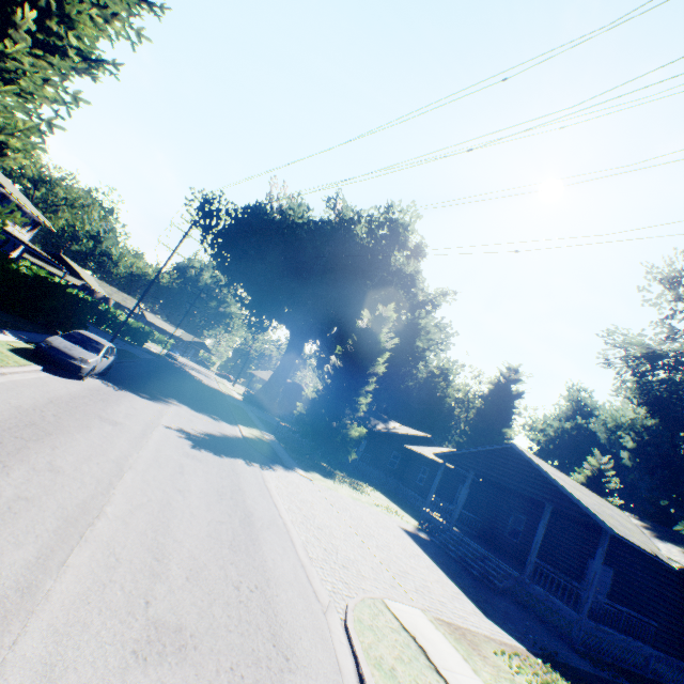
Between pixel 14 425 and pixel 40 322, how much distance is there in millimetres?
21031

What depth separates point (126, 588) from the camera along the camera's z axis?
14.8ft

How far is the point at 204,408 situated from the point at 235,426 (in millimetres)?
2631

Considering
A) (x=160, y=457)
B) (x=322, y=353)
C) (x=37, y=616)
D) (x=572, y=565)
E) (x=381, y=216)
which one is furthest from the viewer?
(x=322, y=353)

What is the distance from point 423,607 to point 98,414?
11.0 meters

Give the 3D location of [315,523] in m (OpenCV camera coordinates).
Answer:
(-0.85, 5.91, 11.16)

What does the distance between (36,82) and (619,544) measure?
30.5 meters

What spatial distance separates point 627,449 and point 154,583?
121ft

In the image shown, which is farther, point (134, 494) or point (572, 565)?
point (572, 565)

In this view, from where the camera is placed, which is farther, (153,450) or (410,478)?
(410,478)

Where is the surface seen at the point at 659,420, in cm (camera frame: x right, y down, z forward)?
(2374, 586, 2553)

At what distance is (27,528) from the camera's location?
4.64 meters

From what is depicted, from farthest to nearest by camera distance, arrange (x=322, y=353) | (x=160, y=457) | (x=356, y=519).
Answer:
(x=322, y=353), (x=356, y=519), (x=160, y=457)

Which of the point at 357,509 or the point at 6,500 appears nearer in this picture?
the point at 6,500

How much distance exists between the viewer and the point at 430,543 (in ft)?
59.3

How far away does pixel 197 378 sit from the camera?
4519 cm

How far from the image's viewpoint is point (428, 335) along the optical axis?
48.7 meters

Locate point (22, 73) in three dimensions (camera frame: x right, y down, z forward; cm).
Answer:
(-967, -815, 1037)

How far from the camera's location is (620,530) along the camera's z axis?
548 inches

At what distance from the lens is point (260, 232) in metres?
44.0

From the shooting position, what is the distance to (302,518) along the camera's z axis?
11.0 meters

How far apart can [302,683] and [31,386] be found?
1088cm

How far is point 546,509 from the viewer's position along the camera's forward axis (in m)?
16.0
